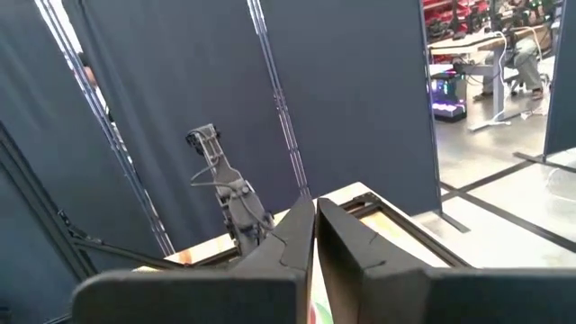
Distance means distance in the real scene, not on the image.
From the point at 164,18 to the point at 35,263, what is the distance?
1.09 meters

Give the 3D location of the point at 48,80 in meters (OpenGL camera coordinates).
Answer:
(-1.038, 0.358, -1.253)

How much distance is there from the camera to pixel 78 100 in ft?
4.26

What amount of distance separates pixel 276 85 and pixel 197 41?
1.323 feet

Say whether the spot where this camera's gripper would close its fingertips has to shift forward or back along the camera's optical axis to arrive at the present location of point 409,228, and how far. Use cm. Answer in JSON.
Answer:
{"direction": "forward", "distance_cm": 60.1}

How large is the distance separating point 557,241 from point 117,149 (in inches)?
89.36

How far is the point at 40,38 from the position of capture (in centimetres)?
120.4

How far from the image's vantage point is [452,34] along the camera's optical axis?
3.18 metres

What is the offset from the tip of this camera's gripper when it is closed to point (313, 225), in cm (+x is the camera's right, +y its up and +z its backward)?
(-0.3, 0.1, 2.8)

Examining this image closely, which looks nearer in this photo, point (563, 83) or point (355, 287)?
point (355, 287)

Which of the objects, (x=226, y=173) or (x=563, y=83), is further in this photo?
(x=563, y=83)

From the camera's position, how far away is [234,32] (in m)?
1.31

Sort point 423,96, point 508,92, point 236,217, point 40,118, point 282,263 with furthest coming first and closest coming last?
point 508,92 > point 423,96 > point 40,118 > point 236,217 > point 282,263

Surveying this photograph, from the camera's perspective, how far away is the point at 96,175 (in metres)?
1.41

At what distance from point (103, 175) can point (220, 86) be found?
72.1 centimetres

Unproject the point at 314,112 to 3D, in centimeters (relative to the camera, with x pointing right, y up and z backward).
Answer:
(13.9, 25.9, -148.6)

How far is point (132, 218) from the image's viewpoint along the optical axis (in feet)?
4.97

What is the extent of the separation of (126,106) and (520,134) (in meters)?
3.12

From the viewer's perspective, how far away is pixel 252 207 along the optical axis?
60.6cm

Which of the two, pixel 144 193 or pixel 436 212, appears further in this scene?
pixel 436 212

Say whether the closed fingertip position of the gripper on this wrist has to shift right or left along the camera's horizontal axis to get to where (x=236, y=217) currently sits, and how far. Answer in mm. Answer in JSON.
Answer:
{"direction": "left", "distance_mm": 114}

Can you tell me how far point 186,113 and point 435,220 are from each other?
1653mm

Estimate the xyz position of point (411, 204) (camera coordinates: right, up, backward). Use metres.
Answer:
(0.768, -0.257, -1.792)

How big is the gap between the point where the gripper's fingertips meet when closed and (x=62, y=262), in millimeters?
756

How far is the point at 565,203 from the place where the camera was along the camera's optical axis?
171.6 centimetres

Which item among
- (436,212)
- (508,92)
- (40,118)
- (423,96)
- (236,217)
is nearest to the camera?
(236,217)

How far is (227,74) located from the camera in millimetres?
1361
